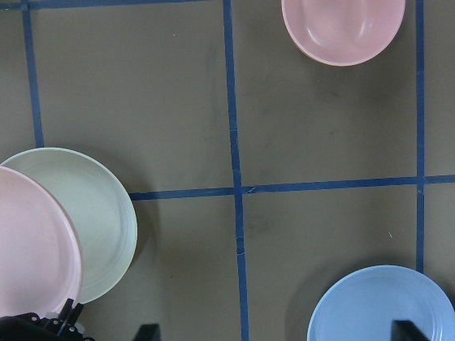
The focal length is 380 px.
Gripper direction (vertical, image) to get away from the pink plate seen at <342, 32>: down.
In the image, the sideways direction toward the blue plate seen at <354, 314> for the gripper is right.
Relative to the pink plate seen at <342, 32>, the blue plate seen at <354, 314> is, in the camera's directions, 2.8 centimeters right, 36.2 centimeters down and 4.6 centimeters forward.
